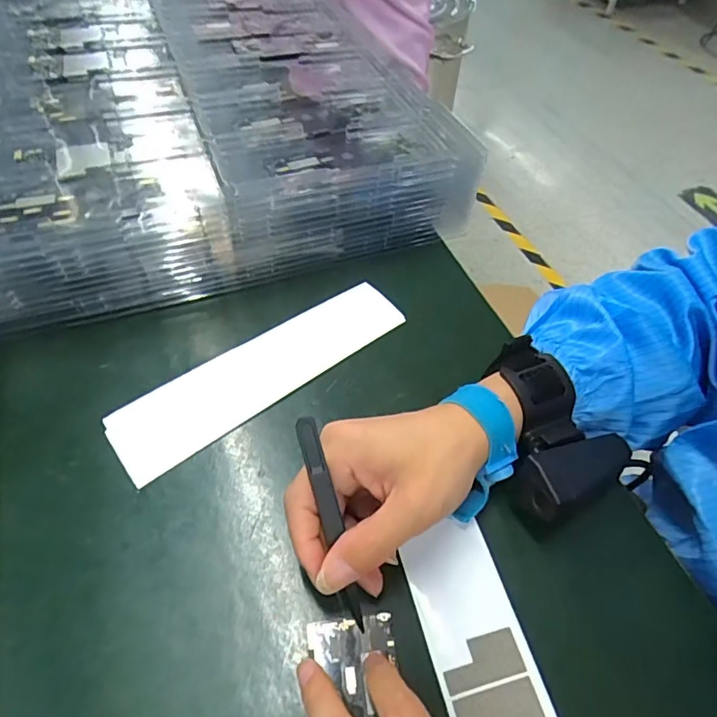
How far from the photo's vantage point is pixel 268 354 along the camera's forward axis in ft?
1.15

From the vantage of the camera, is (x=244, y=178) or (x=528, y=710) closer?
(x=528, y=710)

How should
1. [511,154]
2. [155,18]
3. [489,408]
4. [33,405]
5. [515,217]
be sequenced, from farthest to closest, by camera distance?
[511,154]
[515,217]
[155,18]
[33,405]
[489,408]

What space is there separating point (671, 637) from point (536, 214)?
157.9 centimetres

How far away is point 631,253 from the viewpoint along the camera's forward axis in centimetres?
157.0

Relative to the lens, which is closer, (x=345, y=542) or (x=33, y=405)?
(x=345, y=542)

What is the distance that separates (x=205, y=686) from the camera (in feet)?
0.77

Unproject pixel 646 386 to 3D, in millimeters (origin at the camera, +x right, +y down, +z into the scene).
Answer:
(172, 17, 295)

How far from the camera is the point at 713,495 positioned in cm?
28.0

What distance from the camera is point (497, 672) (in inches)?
9.45

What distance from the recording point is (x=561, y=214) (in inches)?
65.77

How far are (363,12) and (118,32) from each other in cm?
43.6

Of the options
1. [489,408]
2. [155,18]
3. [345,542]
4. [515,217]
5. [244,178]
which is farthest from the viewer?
[515,217]

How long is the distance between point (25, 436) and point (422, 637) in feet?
0.87

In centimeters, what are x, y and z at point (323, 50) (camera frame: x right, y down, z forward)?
(-3.7, -32.3, 51.7)

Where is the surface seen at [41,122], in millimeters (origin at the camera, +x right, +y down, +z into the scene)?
(-263, -196, 409)

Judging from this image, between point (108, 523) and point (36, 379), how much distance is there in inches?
4.83

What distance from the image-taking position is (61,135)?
40.1 cm

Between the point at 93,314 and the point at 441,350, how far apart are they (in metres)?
0.26

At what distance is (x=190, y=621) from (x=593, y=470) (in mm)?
226

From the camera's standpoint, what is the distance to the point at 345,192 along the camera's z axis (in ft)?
1.26

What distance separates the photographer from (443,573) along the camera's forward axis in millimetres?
269

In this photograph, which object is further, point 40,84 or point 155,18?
point 155,18
